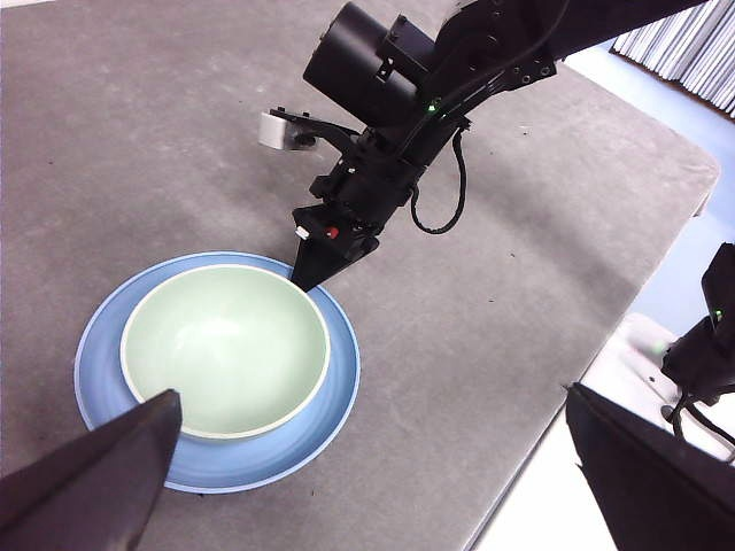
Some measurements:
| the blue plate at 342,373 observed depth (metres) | 0.411 |
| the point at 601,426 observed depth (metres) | 0.103 |
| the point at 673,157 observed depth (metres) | 0.818 |
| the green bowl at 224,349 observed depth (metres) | 0.414 |
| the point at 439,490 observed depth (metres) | 0.387 |
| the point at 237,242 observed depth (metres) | 0.495 |
